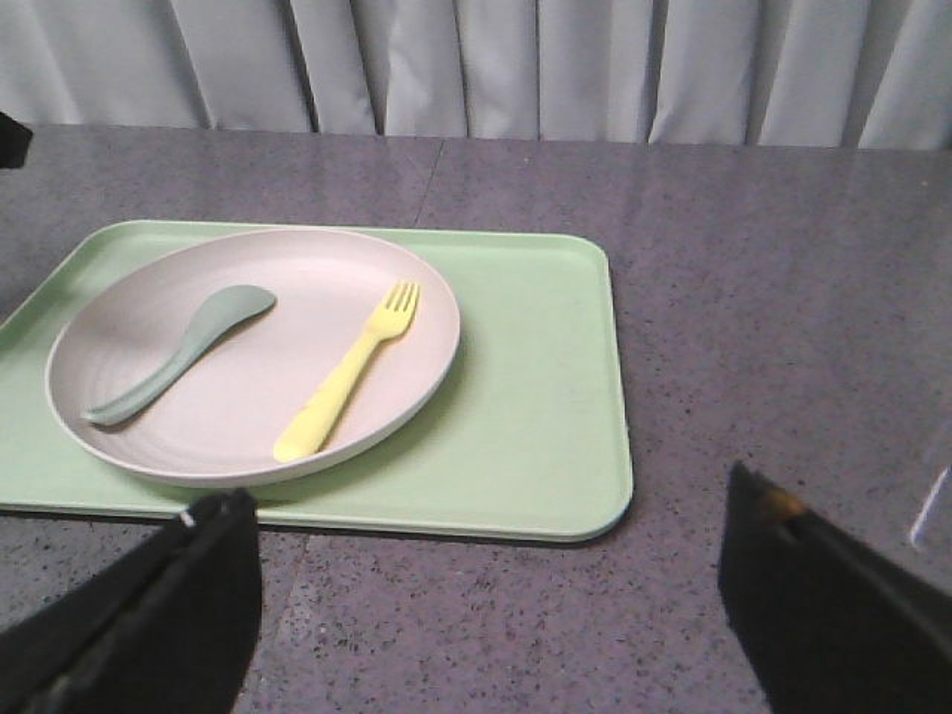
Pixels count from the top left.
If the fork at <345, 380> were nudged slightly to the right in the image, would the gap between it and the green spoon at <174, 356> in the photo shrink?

No

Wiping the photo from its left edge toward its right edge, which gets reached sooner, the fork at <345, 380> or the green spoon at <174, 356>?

The green spoon

